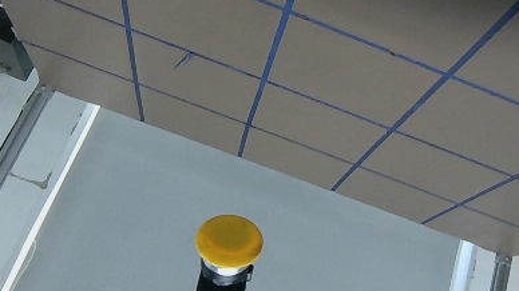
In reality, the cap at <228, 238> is 1.8 inches wide.
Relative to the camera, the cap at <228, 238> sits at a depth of 16.4 inches.
